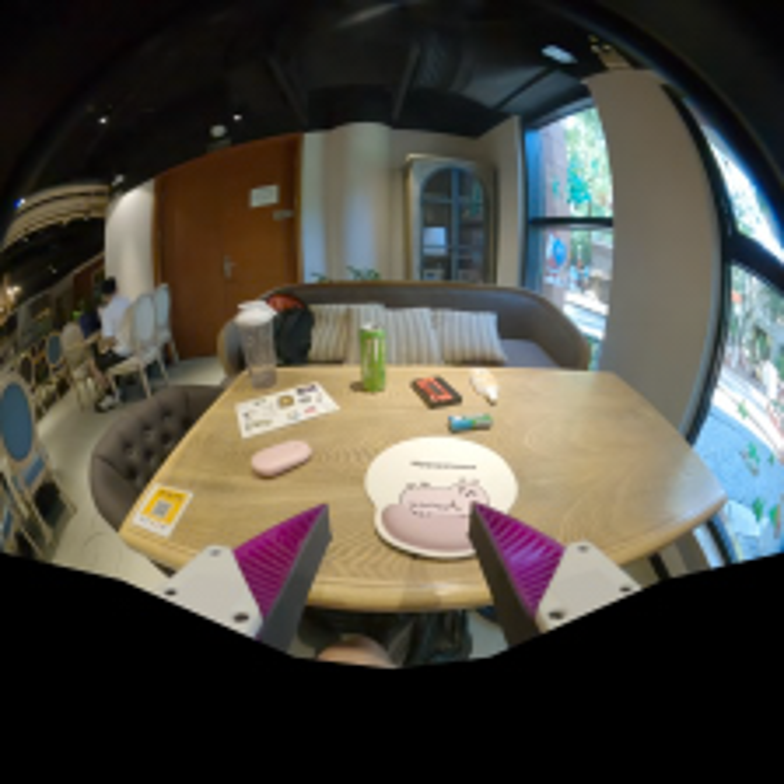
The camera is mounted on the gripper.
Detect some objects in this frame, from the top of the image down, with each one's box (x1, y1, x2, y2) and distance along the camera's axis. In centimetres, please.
1. clear plastic pitcher: [234, 301, 276, 388], 65.0 cm
2. striped pillow: [308, 304, 350, 364], 160.3 cm
3. striped pillow: [346, 304, 385, 364], 153.9 cm
4. black backpack: [273, 304, 315, 364], 152.1 cm
5. striped pillow: [385, 308, 444, 364], 146.7 cm
6. striped pillow: [434, 312, 508, 364], 145.2 cm
7. green drink can: [360, 326, 385, 392], 65.5 cm
8. white plastic bottle: [469, 368, 497, 402], 72.6 cm
9. black and red box: [413, 378, 462, 410], 67.5 cm
10. white round placemat: [364, 438, 518, 560], 44.6 cm
11. pink case: [252, 441, 312, 480], 47.5 cm
12. yellow QR code card: [133, 483, 192, 536], 35.6 cm
13. pink case: [382, 504, 472, 553], 34.8 cm

